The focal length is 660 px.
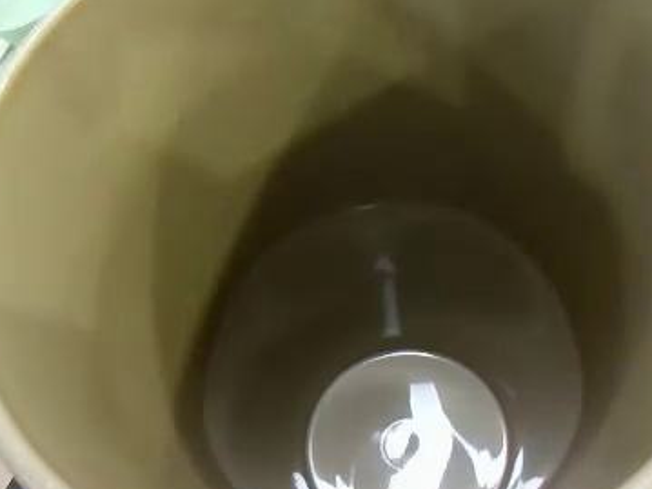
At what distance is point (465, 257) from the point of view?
151 mm

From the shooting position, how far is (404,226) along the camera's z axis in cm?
15.5

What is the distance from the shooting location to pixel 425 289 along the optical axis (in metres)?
0.154

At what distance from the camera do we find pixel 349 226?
15.6 centimetres

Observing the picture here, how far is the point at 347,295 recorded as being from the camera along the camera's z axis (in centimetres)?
15.5

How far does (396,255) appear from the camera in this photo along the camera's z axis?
0.155m
